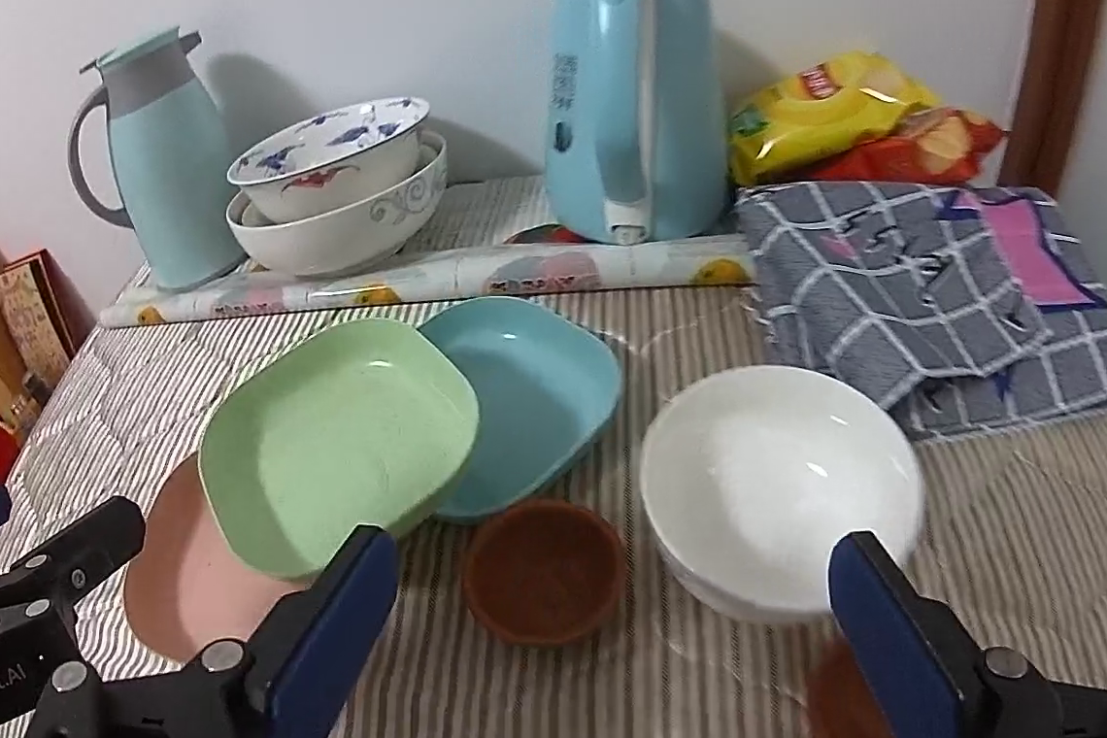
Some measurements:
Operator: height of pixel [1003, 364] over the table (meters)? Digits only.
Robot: 0.030
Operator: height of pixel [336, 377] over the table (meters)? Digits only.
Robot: 0.042
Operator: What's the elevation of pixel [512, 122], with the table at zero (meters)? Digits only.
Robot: 0.051
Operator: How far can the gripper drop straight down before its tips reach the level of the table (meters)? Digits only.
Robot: 0.144
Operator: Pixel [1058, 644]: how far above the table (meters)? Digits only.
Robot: 0.000
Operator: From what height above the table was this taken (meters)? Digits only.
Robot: 0.263
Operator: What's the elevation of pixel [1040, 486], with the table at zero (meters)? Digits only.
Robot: 0.000
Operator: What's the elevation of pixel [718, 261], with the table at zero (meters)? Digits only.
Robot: 0.025
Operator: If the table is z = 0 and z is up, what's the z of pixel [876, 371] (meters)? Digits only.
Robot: 0.053
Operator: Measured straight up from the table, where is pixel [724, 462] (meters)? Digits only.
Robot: 0.029
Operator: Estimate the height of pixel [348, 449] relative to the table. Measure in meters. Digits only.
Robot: 0.033
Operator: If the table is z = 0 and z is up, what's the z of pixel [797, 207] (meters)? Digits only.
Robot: 0.070
